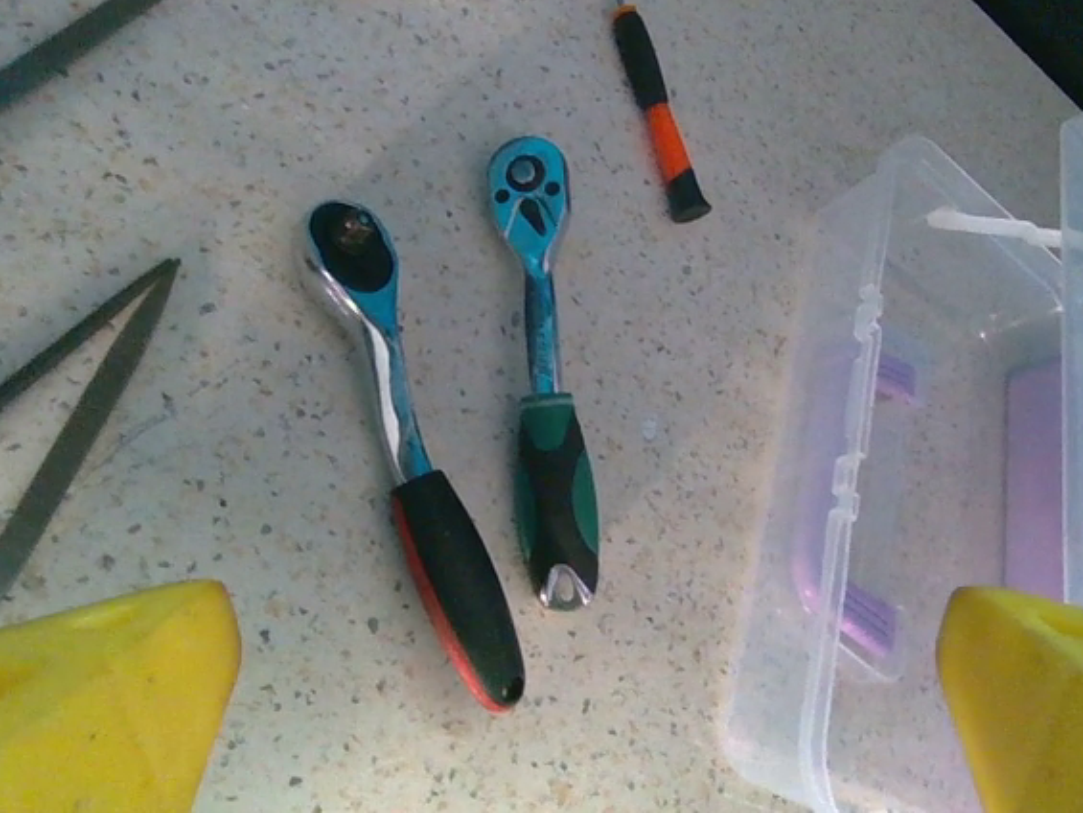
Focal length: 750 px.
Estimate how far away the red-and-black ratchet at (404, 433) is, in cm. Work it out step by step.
Physical size: about 14.6 cm
Opposite edges: (327, 202), (497, 711)
Size in the image = sqrt((497 - 327)^2 + (711 - 202)^2) = 537 px
Depth = focal length * physical size / size in the image = 750 * 14.6 / 537 = 20.4 cm
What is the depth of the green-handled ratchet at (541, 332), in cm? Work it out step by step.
Physical size: about 15.1 cm
Opposite edges: (524, 137), (565, 608)
Size in the image = sqrt((565 - 524)^2 + (608 - 137)^2) = 473 px
Depth = focal length * physical size / size in the image = 750 * 15.1 / 473 = 23.9 cm
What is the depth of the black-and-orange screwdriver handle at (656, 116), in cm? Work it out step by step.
Physical size: about 9.6 cm
Opposite edges: (618, 8), (693, 220)
Size in the image = sqrt((693 - 618)^2 + (220 - 8)^2) = 225 px
Depth = focal length * physical size / size in the image = 750 * 9.6 / 225 = 32.0 cm
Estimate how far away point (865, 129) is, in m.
0.404
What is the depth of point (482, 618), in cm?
19.8
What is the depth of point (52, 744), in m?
0.064
